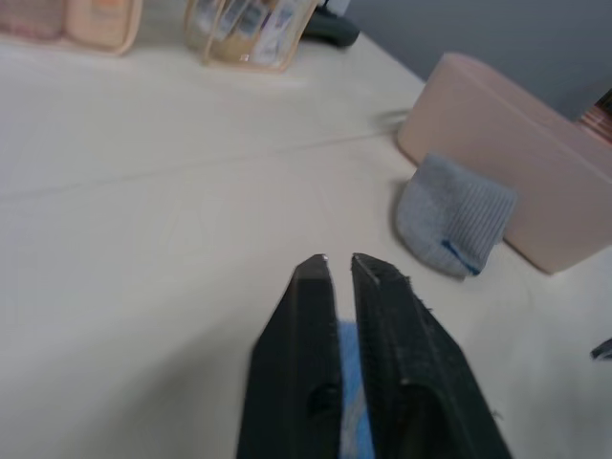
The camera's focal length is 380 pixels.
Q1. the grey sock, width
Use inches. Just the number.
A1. 3.2

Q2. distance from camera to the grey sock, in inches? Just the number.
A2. 12.0

